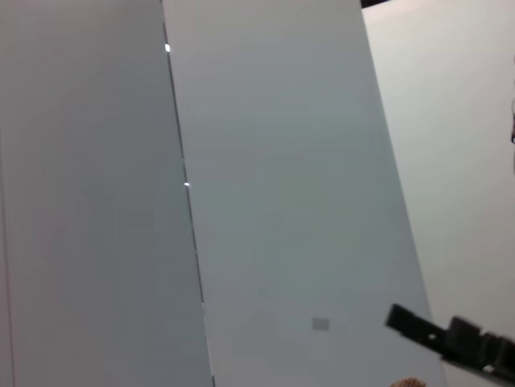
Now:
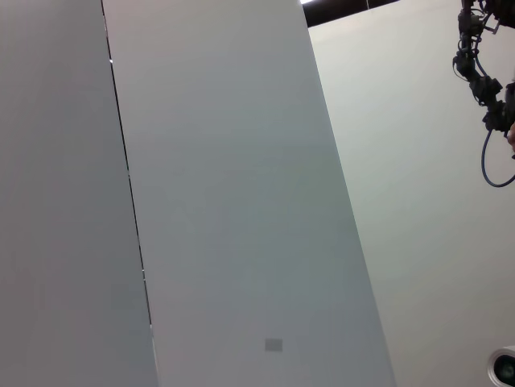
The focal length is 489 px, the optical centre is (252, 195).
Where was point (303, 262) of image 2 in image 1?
[352, 245]
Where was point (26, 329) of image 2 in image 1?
[89, 299]
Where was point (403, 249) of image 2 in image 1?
[455, 237]
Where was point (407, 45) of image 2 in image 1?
[465, 25]
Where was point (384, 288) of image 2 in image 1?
[434, 276]
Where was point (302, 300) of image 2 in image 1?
[351, 282]
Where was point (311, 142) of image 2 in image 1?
[363, 125]
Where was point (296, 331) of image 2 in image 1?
[344, 312]
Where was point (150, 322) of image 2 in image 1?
[202, 301]
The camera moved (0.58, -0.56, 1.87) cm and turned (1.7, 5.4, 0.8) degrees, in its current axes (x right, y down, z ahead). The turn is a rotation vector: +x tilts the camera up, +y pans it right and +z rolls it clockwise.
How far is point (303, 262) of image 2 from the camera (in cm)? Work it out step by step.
Same point in image 1: (352, 245)
Lens distortion: small
Corrected for the turn = (352, 245) rotated by (-1.7, -5.4, -0.8) degrees = (306, 258)
Disparity in y = 258 - 262 = -4 px, too small to triangulate
Depth: about 90.7 cm
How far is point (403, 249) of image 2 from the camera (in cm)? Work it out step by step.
Same point in image 1: (455, 237)
Lens distortion: small
Corrected for the turn = (455, 237) rotated by (-1.7, -5.4, -0.8) degrees = (404, 248)
Disparity in x = 404 - 403 = 1 px, too small to triangulate
Depth: about 260.4 cm
